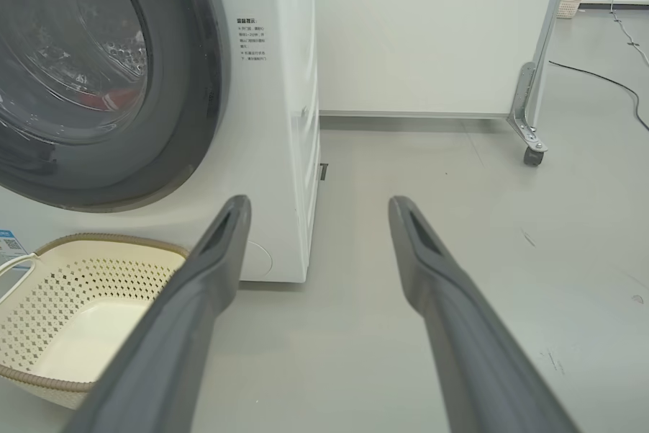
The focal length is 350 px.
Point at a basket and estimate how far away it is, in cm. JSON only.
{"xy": [44, 338], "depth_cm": 57.3}
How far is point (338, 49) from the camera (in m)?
0.98
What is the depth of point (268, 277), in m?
0.64
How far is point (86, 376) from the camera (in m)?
0.54
